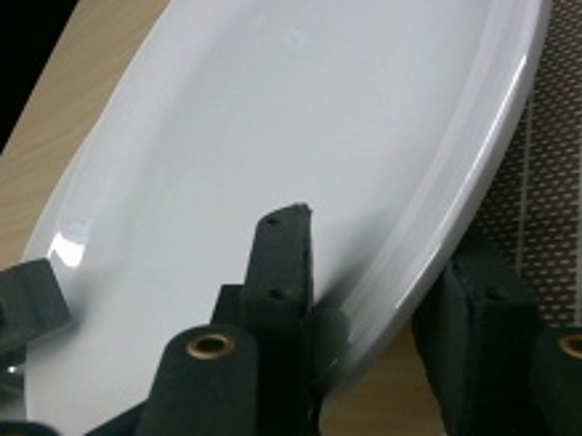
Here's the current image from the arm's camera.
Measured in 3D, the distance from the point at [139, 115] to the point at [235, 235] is 9.1 cm.
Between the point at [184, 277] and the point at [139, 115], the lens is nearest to the point at [184, 277].
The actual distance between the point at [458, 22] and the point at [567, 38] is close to 3.4 cm.
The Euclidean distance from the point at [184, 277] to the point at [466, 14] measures 10.8 cm.
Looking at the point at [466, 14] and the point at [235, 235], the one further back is the point at [235, 235].
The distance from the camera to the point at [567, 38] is 14.0 cm.
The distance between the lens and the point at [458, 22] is 12.6 cm.
